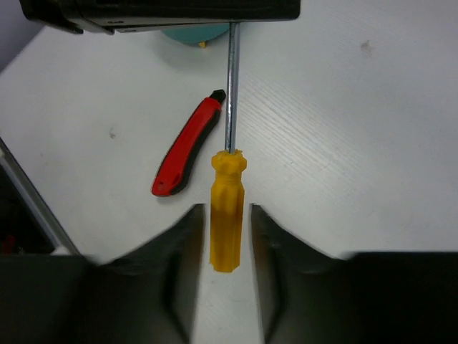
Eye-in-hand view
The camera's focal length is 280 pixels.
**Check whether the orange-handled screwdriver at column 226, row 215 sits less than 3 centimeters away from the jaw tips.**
yes

